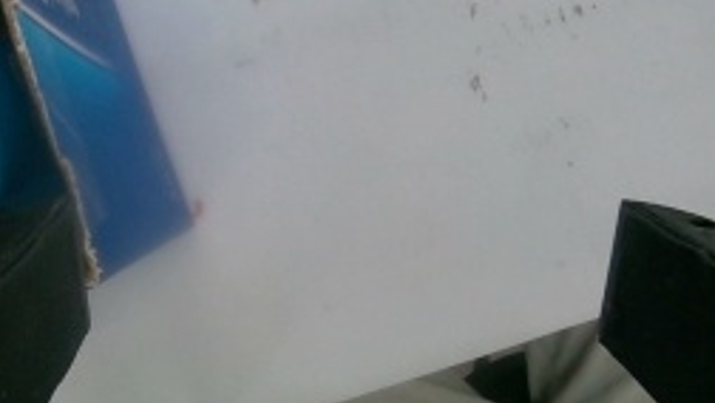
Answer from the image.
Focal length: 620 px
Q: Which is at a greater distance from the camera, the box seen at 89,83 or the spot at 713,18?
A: The spot at 713,18 sits farther back.
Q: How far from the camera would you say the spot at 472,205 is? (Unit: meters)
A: Around 0.392 m.
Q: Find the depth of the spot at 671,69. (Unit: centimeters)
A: The spot at 671,69 sits about 39.5 cm away.
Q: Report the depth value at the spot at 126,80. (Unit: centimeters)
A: Around 33.3 cm.
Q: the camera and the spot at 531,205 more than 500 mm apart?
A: no
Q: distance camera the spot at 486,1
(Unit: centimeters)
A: It's about 38.2 cm away.
